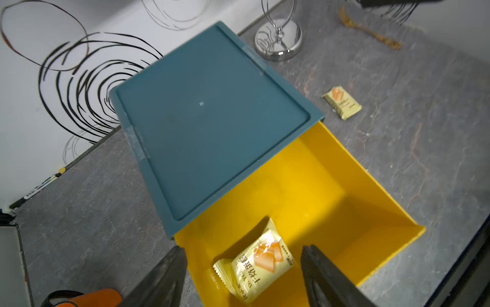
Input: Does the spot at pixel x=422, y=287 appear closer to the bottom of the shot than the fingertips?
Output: yes
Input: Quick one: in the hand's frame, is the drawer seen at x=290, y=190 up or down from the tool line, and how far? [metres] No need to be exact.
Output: 0.06 metres down
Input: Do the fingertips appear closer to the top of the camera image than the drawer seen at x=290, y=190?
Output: no
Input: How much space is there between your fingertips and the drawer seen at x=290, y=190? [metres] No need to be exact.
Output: 0.15 metres
